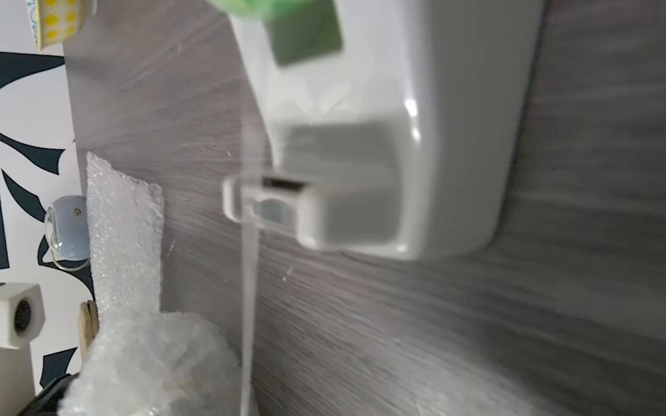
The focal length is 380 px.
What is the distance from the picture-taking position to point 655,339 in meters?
0.074

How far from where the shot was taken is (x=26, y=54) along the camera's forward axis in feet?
1.771

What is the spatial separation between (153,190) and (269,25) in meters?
0.212

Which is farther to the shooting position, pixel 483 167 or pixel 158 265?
pixel 158 265

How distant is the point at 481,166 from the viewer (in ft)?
0.268

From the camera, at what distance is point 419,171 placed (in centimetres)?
7.3

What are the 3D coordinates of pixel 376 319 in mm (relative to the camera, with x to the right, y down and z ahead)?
(12, 32, 120)

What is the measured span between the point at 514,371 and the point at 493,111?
0.173ft

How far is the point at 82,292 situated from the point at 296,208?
2.382 ft

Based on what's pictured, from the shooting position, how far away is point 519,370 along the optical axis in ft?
0.298

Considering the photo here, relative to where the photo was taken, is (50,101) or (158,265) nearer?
(158,265)

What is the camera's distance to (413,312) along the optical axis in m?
0.109

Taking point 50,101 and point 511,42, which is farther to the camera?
point 50,101

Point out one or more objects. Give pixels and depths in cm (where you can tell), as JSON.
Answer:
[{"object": "grey tape dispenser", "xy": [399, 72], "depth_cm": 6.7}, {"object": "clear tape strip", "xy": [248, 319]}]

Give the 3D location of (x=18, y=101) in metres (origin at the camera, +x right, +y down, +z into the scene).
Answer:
(-0.508, -0.164, 0.536)

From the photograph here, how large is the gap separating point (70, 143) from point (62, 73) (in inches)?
4.23

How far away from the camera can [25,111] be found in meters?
0.542

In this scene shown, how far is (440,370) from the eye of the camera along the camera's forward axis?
0.105 m
